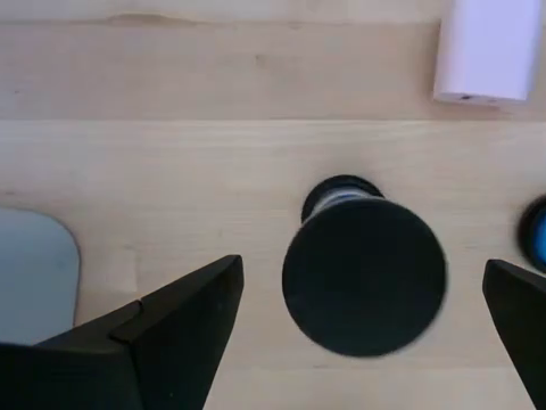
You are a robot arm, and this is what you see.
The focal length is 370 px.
hey which is further back, the black round cap @ (363, 284) or the white plug block @ (491, 27)

The white plug block.

Does the black round cap @ (363, 284) stretch wider than 1 in? Reply YES or NO.

YES.

